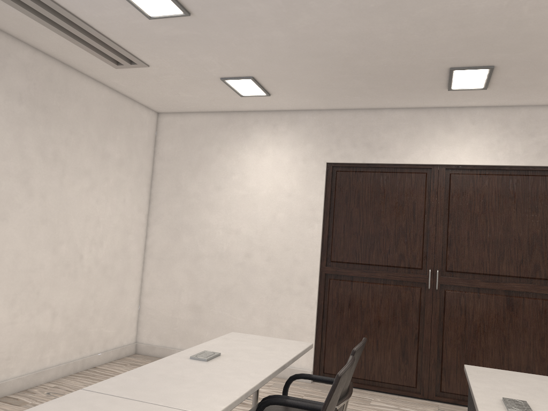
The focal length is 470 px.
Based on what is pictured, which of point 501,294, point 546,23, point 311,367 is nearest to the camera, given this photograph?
point 546,23

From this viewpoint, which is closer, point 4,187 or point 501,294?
point 4,187

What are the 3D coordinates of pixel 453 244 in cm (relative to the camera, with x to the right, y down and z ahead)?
(178, 38, 473)

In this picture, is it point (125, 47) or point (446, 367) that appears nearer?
point (125, 47)

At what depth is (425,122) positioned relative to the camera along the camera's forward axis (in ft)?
16.0

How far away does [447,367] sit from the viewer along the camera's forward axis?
15.2 feet

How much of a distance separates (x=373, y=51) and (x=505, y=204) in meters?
2.14

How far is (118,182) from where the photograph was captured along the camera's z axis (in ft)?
17.2

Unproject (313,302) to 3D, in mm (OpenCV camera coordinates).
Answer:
(419, 1027, 5056)

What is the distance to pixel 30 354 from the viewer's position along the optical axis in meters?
4.17

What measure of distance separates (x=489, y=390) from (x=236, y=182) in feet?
12.2

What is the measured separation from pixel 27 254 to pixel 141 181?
1.79 m

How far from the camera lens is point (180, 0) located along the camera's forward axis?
307cm

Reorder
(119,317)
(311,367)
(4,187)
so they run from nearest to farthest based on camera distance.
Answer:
(4,187) → (311,367) → (119,317)

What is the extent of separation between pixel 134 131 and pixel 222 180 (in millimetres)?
1155

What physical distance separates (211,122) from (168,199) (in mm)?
1058

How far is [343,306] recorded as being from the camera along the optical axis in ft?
16.4

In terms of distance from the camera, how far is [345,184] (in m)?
5.13

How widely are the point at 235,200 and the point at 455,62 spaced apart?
277 centimetres

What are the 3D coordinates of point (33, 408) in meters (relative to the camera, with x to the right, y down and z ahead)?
(-0.82, 0.70, 1.63)

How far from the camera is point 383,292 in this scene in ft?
16.0

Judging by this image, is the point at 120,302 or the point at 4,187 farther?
the point at 120,302

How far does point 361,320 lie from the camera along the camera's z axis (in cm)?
493
